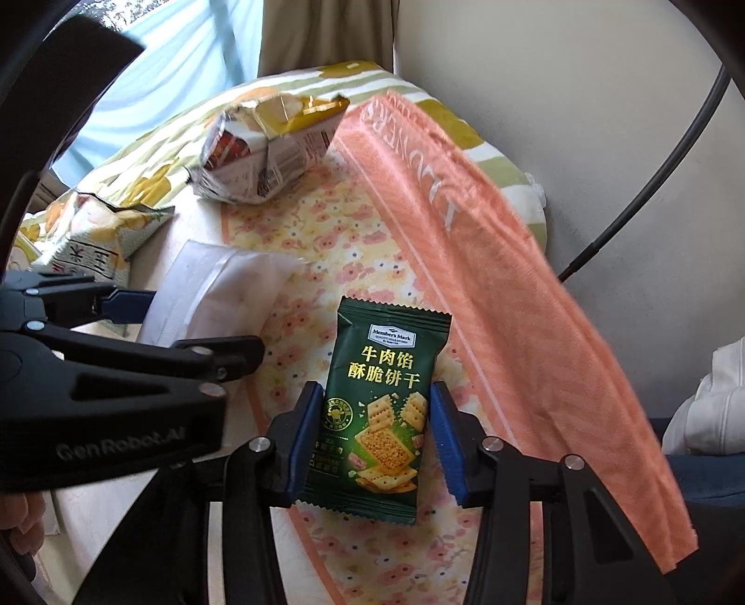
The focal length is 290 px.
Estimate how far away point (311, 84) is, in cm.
61.4
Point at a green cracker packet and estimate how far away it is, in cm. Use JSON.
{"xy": [371, 440], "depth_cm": 10.5}
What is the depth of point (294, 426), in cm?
8.6
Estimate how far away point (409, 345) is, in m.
0.12
